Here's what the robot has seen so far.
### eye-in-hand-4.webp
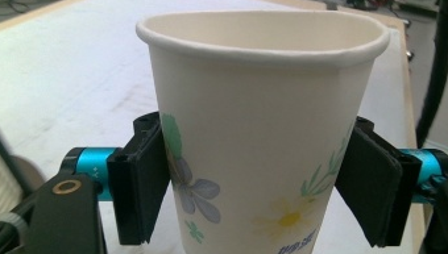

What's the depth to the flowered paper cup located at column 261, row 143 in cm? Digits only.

6.3

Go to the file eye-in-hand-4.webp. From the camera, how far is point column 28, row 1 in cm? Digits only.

212.3

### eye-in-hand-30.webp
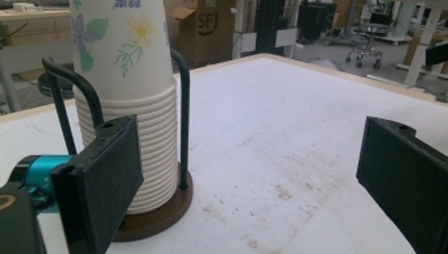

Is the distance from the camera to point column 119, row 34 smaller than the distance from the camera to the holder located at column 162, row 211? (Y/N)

Y

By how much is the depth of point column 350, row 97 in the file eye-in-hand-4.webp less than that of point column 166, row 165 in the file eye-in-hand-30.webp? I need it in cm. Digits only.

16.5

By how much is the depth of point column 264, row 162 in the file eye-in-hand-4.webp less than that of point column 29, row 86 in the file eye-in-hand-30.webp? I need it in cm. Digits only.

206.9

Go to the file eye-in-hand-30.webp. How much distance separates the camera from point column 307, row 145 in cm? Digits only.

35.9

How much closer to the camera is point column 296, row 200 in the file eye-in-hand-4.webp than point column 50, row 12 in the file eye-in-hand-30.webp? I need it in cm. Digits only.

115.2

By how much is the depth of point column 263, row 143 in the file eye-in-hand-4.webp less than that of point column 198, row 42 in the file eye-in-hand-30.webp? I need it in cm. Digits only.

256.2

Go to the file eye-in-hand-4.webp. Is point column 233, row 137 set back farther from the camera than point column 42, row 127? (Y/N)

N

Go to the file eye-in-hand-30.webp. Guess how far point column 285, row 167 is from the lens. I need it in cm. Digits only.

31.5

